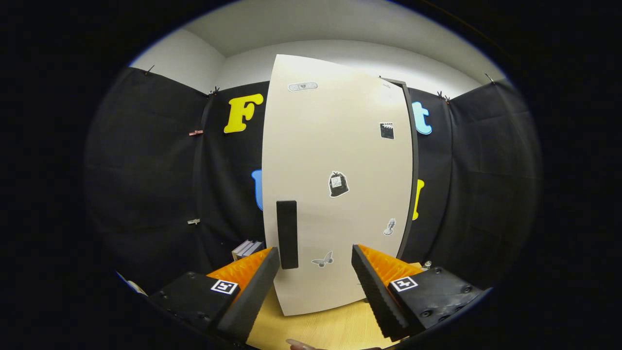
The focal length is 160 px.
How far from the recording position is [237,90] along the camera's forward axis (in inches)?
32.27

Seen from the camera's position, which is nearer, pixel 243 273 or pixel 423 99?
pixel 243 273

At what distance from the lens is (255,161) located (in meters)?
0.849

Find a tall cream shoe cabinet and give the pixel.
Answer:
[335, 146]

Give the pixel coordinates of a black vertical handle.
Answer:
(287, 235)

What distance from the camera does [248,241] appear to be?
638 millimetres

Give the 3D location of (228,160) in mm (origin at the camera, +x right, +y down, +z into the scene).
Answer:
(-523, -144, 861)

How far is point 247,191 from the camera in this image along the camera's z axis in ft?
2.851

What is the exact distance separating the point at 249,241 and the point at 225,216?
14.75 inches

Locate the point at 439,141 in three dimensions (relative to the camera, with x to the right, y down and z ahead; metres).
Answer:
(0.797, -0.296, 0.763)

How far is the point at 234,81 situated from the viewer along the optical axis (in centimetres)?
83.7

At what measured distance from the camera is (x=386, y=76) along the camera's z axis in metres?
0.780

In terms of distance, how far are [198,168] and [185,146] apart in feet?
0.651

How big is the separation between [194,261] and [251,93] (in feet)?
4.462

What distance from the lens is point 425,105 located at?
75.0cm

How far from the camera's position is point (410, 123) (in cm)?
31.7

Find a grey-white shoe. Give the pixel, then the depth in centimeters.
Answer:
(247,249), 56.3 centimeters

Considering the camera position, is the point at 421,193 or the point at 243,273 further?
the point at 421,193

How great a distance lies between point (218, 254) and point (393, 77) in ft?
6.268
